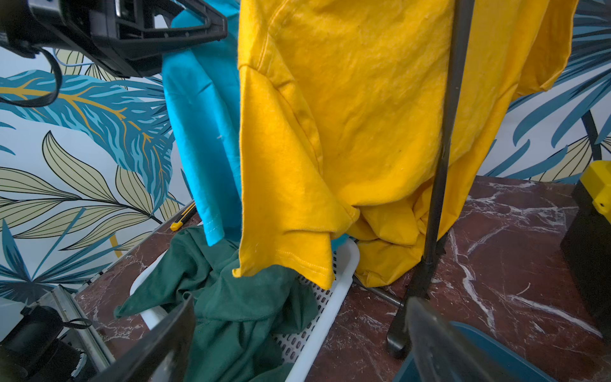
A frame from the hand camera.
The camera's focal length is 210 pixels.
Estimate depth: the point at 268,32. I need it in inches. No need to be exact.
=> 5
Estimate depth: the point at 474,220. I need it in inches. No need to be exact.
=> 18
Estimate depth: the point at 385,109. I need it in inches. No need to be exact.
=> 9
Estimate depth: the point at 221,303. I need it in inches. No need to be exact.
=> 12
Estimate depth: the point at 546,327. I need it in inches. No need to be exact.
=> 12
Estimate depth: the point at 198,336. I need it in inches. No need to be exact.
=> 11
